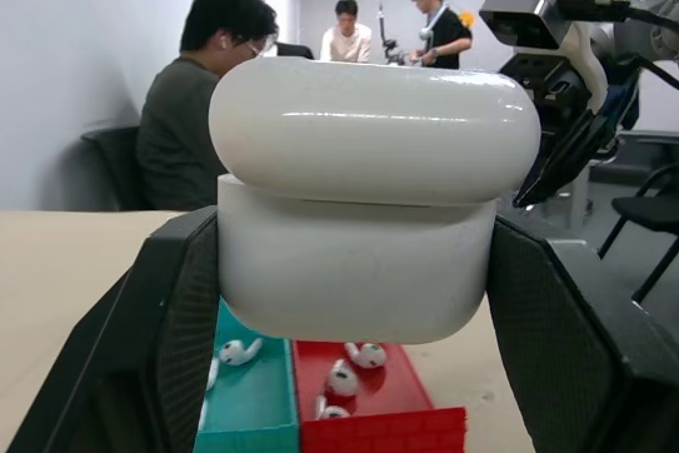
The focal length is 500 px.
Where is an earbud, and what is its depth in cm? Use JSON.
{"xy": [370, 358], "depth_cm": 31.6}
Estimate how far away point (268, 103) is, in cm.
8.0
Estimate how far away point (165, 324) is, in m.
0.064
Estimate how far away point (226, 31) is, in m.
1.184
